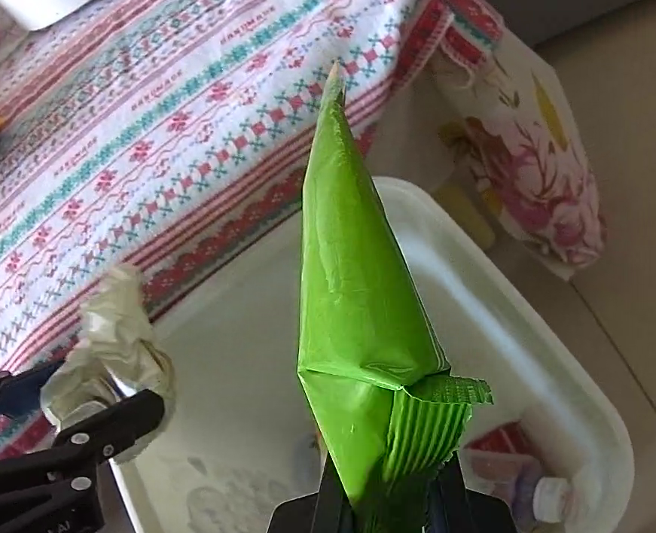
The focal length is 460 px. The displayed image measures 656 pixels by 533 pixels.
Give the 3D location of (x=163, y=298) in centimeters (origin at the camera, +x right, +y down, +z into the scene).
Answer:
(-8.8, 1.6, 27.5)

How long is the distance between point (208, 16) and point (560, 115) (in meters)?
0.261

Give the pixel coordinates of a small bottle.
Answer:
[540,494]

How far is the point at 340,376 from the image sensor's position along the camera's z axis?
91 mm

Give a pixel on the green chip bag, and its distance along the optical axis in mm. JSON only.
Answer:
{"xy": [352, 284], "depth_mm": 94}

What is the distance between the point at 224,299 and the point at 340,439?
0.658ft

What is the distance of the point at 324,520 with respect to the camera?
0.087 meters

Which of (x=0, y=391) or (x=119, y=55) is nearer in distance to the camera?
(x=0, y=391)

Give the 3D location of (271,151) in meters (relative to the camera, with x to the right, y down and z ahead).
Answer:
(-0.029, -0.058, 0.263)

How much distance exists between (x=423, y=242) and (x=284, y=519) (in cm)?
21.1

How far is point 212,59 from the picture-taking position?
0.314 metres

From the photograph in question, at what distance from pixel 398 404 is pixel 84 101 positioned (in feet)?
1.205

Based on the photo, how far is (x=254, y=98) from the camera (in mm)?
266

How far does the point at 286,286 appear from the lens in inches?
11.75

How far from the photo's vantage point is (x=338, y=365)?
91 millimetres

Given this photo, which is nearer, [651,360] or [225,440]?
[225,440]

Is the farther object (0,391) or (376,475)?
(0,391)

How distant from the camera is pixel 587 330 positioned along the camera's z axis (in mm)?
456

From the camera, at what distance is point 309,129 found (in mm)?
262
